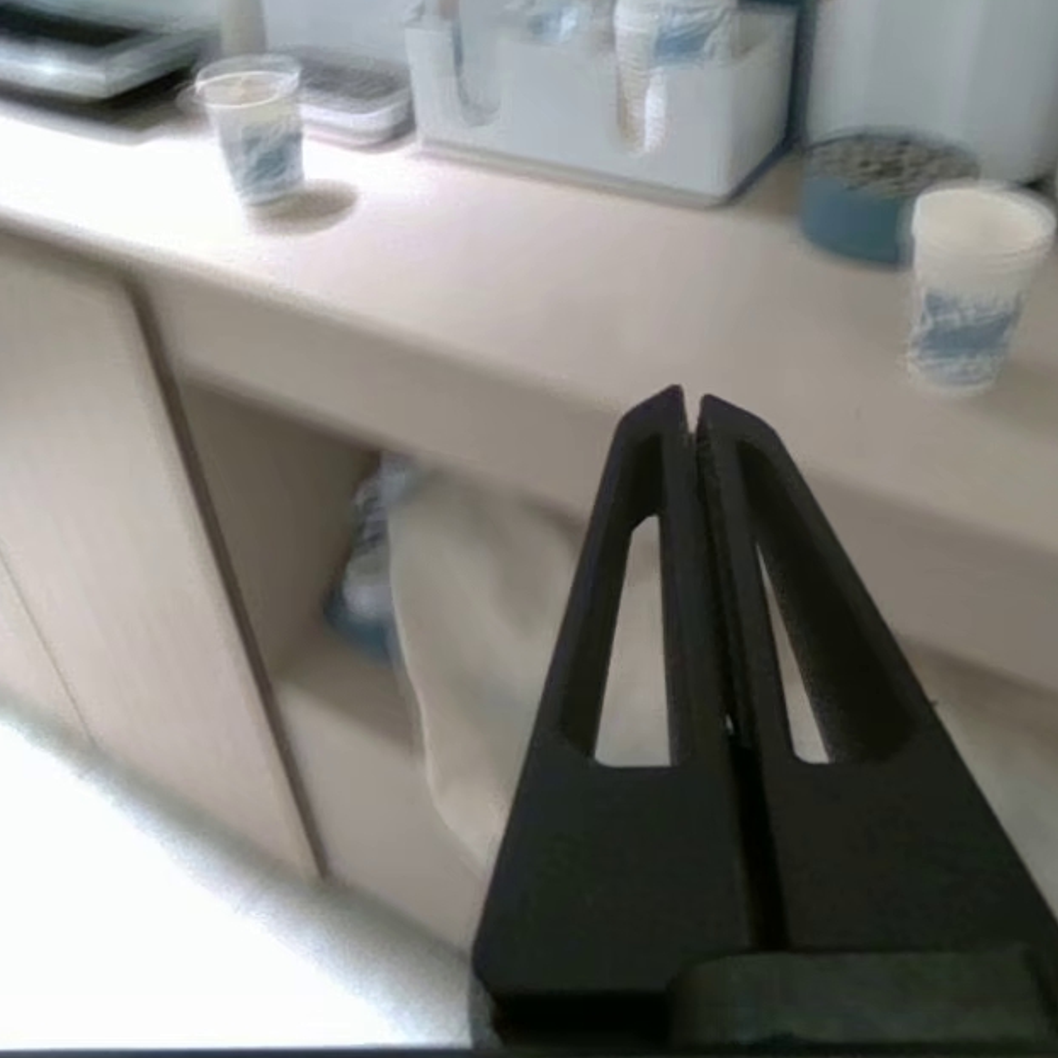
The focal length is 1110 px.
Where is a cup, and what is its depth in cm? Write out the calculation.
Position in the image: (984, 223)
Endpoints: (978, 392), (984, 183)
Size in the image = sqrt((984 - 978)^2 + (392 - 183)^2) = 209 px
Actual size: about 11.5 cm
Depth = focal length * actual size / size in the image = 1110 * 11.5 / 209 = 61.1 cm
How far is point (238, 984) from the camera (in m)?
1.28
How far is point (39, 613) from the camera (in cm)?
131.1
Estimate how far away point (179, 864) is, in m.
1.40
